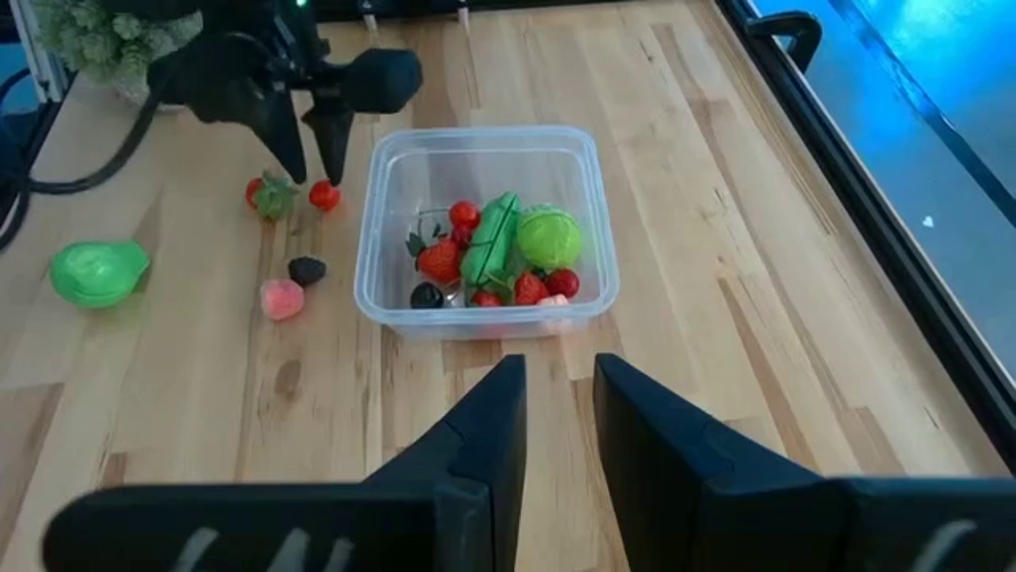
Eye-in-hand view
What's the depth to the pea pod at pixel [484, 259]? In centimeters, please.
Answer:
37.8 centimeters
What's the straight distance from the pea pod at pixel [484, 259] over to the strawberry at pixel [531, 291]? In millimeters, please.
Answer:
42 millimeters
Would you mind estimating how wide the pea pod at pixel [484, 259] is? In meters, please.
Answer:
0.030 meters
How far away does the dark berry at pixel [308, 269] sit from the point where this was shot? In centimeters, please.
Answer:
39.1 centimeters
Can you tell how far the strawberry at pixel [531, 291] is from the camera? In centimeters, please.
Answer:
37.1 centimeters
